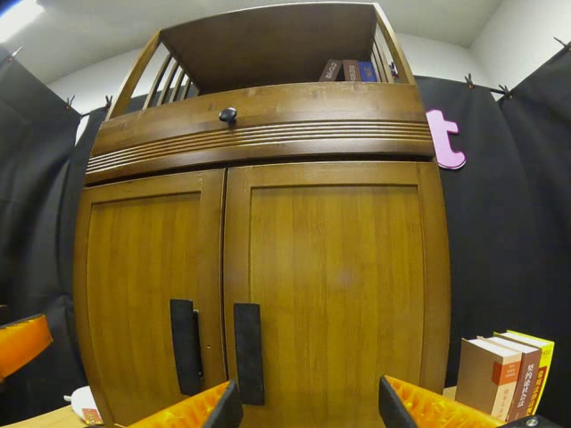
1. How far into the scene is pixel (164, 155), counting from the camera?
0.417 meters
2. How far into the scene is pixel (412, 194), counting from the camera?
0.335 meters
3. How far into the scene is pixel (434, 59), counting from the camera?
1.179 meters
4. How far into the scene is pixel (133, 216), counting from the camera?
0.401 meters
5. How far into the scene is pixel (260, 280), counting from the camera?
0.344 meters
6. How far into the scene is pixel (172, 175), counting from the camera?
0.403 meters
